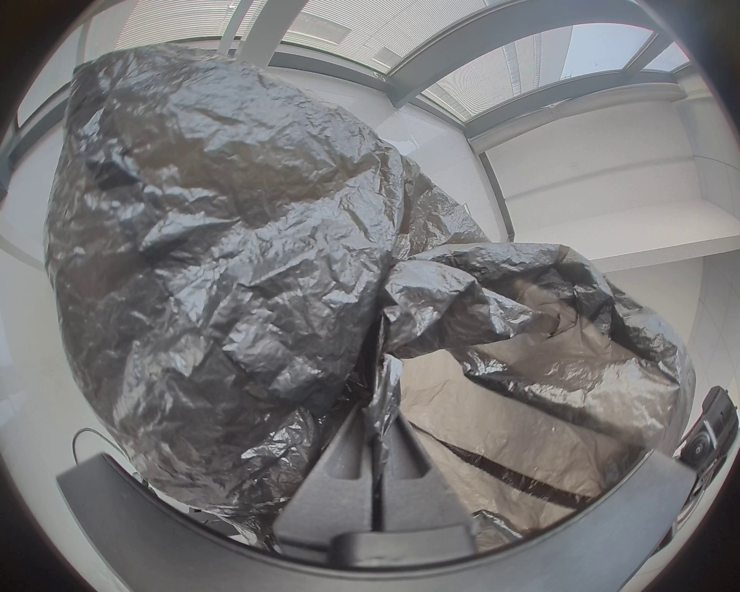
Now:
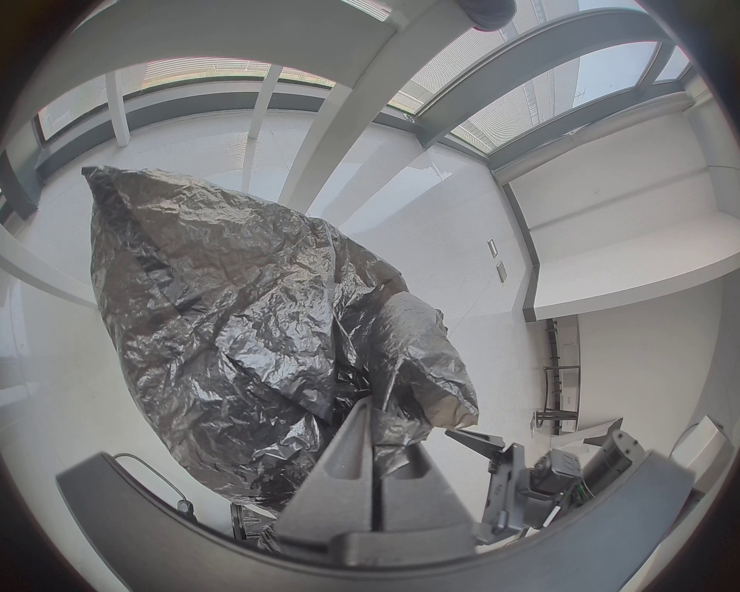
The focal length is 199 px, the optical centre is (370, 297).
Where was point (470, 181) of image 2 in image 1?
[444, 146]
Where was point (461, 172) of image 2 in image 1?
[435, 136]
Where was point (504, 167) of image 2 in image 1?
[481, 136]
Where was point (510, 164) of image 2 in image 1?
[487, 133]
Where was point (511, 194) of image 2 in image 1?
[487, 163]
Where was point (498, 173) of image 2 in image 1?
[475, 141]
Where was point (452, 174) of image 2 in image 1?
[426, 137]
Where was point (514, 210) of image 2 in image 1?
[490, 180]
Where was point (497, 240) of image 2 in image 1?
[472, 206]
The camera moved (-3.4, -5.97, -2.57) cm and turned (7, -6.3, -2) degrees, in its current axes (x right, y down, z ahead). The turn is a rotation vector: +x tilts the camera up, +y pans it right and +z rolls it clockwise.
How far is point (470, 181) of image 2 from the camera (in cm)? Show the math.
In image 1: (444, 146)
Lens distortion: too large to triangulate
Depth by eye ≈ 115.6 cm
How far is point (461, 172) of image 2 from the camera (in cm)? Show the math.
In image 1: (435, 136)
Lens distortion: too large to triangulate
Depth by eye ≈ 109.5 cm
